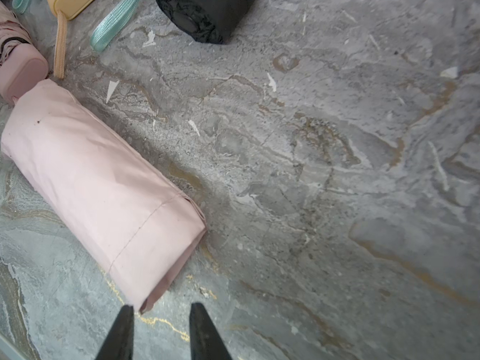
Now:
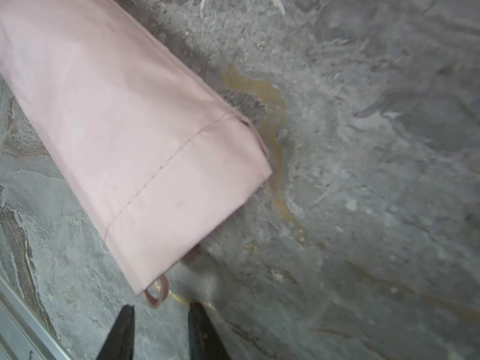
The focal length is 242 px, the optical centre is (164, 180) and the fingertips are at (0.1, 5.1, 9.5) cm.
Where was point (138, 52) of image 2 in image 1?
[121, 160]
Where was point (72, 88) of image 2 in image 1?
[80, 182]
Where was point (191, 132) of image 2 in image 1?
[157, 205]
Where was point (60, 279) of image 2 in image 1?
[51, 319]
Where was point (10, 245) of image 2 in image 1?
[2, 295]
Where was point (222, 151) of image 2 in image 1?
[175, 214]
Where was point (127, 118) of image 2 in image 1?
[117, 199]
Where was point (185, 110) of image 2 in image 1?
[152, 193]
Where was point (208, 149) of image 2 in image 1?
[167, 214]
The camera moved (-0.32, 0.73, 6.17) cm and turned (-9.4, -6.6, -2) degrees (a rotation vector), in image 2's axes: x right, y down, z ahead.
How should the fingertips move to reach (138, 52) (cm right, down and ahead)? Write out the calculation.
Match in image 1: (121, 160)
Lens distortion: small, but non-square pixels can throw off triangulation
Depth ≈ 9.7 cm
Right of the camera ≈ -1.1 cm
Down from the camera ≈ -4.8 cm
Offset = (right, down, depth) − fingertips = (-1.1, -4.8, 9.7) − (0.1, 5.1, 9.5) = (-1.2, -9.9, 0.2) cm
Between the fingers? no
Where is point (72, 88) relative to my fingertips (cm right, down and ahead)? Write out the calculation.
Match in image 1: (80, 182)
Lens distortion: small, but non-square pixels can throw off triangulation
Depth ≈ 10.3 cm
Right of the camera ≈ -3.9 cm
Down from the camera ≈ -3.7 cm
Offset = (right, down, depth) − fingertips = (-3.9, -3.7, 10.3) − (0.1, 5.1, 9.5) = (-4.0, -8.8, 0.8) cm
Between the fingers? no
